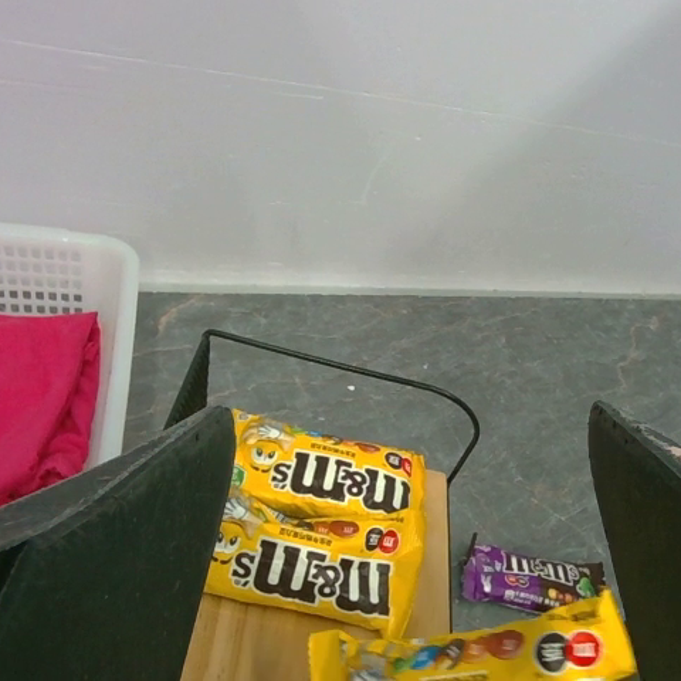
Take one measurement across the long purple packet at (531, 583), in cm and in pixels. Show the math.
True span ≈ 4.5 cm
Edges: (526, 608), (538, 557)
Span in the image = √((538 - 526)² + (608 - 557)²) = 52 px
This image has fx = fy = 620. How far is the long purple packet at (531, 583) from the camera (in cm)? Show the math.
Depth = focal length × true span / span in the image = 620 × 4.5 / 52 = 53.7 cm
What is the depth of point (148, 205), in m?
0.63
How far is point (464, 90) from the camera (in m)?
0.65
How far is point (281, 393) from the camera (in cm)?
61.4
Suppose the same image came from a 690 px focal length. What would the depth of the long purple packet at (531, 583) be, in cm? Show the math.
Depth = focal length × true span / span in the image = 690 × 4.5 / 52 = 59.7 cm
